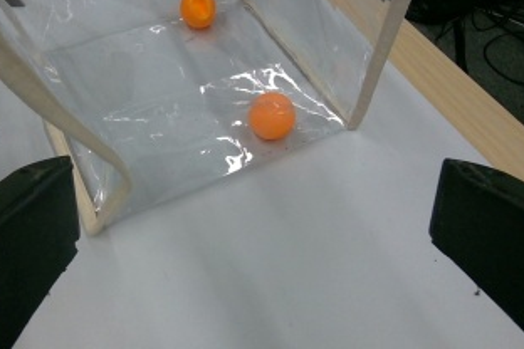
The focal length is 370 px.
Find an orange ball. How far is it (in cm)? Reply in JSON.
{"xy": [271, 113], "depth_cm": 30.1}
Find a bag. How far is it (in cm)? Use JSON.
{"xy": [143, 83], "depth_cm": 34.8}
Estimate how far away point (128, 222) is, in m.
0.27
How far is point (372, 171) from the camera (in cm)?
31.3
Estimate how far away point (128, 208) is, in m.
0.28
